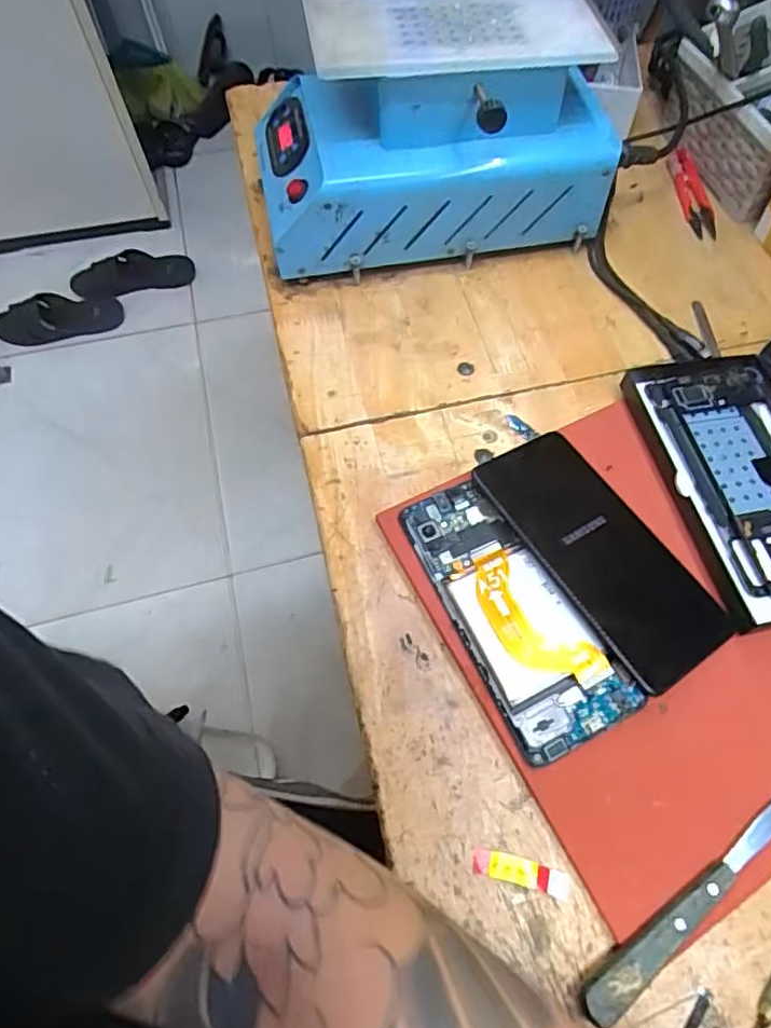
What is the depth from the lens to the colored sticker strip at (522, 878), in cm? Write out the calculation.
Edge pixels: (472, 857), (571, 889)
Physical size across the view ~ 4.8 cm
Apparent size = sqrt((571 - 472)**2 + (889 - 857)**2) = 104 px
Focal length ~ 640 px
Distance from the camera = focal length * physical size / apparent size = 640 * 4.8 / 104 = 29.5 cm
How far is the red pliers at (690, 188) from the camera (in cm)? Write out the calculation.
Edge pixels: (676, 150), (712, 240)
Physical size across the view ~ 8.1 cm
Apparent size = sqrt((712 - 676)**2 + (240 - 150)**2) = 97 px
Distance from the camera = focal length * physical size / apparent size = 640 * 8.1 / 97 = 53.4 cm
